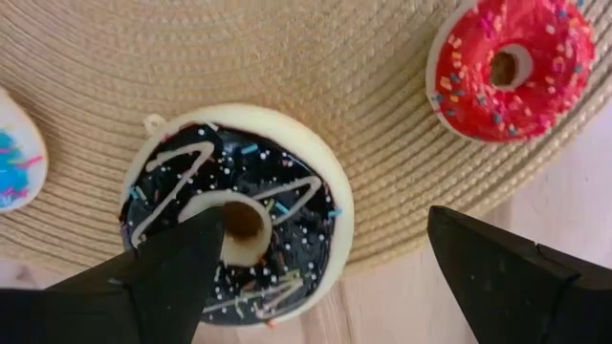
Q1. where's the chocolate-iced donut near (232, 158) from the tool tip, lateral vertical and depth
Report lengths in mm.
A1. left: 32 mm / up: 26 mm / back: 7 mm

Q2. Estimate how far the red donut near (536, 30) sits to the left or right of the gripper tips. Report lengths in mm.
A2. right: 58 mm

